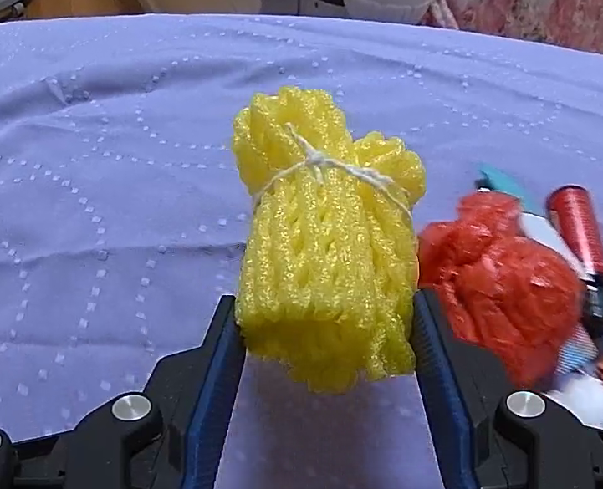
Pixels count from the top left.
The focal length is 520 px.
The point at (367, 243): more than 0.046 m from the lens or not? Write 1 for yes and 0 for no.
1
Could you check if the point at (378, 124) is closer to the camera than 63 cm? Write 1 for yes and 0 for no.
1
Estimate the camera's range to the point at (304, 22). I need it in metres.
0.344 m.
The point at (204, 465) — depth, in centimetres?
7.3 cm.
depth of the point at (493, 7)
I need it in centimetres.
59.6 cm.
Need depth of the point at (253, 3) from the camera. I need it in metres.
0.748 m.
